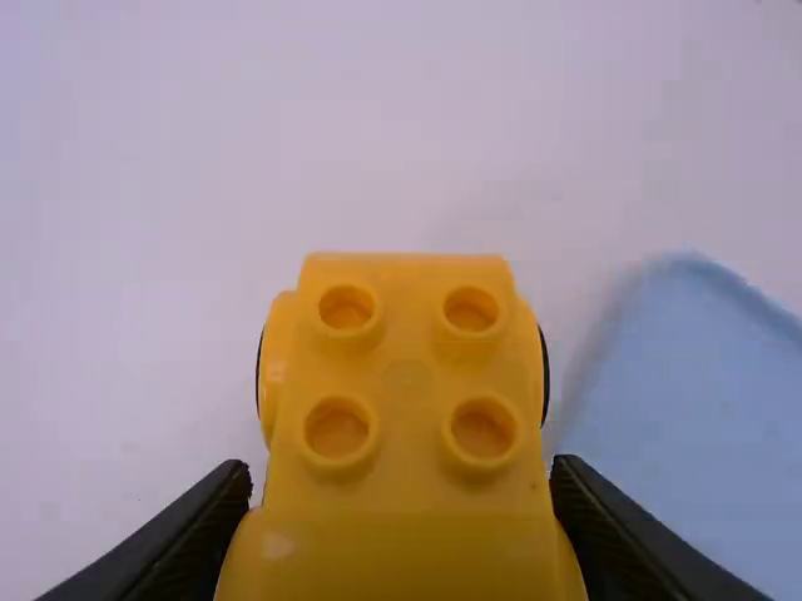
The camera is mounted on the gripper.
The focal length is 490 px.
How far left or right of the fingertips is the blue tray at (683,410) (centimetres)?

right 11.7

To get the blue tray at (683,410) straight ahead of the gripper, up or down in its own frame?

down

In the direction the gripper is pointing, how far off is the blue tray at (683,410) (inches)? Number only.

3.8

